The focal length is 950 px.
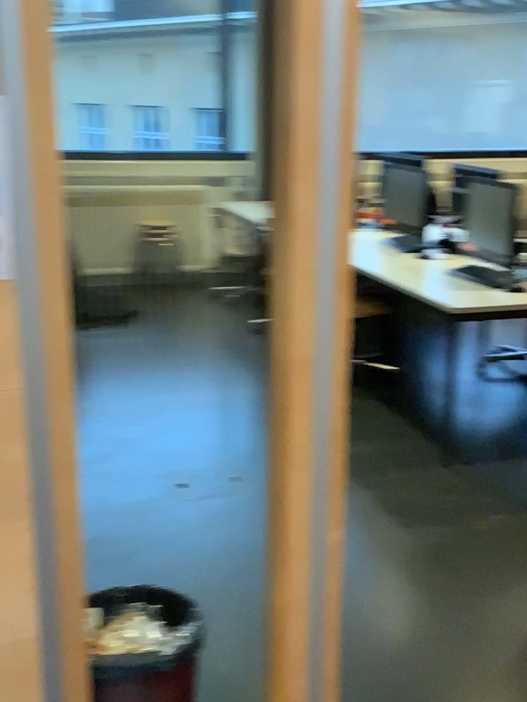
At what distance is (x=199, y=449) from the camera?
14.0 feet

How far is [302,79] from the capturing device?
1711mm

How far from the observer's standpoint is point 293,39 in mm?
1697

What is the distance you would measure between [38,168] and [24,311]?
0.24m

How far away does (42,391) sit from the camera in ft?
5.58

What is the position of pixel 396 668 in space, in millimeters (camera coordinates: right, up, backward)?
(380, -911, -2686)

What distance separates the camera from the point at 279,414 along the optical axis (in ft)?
6.26

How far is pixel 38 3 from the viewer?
5.06ft

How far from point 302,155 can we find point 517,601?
75.0 inches

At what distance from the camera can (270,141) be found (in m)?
1.77

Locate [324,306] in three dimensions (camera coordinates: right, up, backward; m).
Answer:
(0.12, 0.08, -1.83)

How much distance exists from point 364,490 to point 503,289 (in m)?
1.20

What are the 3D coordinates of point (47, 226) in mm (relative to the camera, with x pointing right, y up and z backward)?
(-370, 213, -1653)

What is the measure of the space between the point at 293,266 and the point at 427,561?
184cm

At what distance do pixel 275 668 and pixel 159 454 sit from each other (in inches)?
89.6

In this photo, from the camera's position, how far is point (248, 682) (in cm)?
245

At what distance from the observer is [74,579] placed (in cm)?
185
